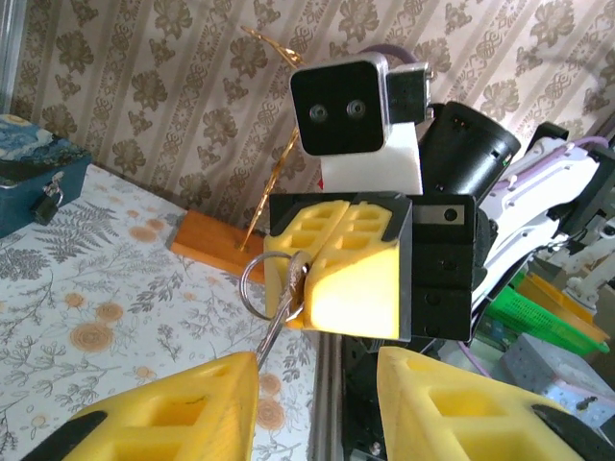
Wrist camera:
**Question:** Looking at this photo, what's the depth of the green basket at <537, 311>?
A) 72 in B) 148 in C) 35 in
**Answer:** C)

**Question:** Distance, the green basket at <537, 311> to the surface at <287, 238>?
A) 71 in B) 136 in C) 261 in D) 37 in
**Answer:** D)

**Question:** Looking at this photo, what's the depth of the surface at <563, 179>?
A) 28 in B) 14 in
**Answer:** B)

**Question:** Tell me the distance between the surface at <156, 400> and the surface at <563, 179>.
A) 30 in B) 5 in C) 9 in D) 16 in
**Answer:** D)

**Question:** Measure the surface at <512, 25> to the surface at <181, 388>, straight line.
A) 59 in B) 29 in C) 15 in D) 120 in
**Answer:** B)

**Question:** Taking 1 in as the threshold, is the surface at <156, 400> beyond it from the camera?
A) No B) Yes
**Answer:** B)

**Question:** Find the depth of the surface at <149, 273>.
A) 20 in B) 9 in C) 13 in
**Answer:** A)

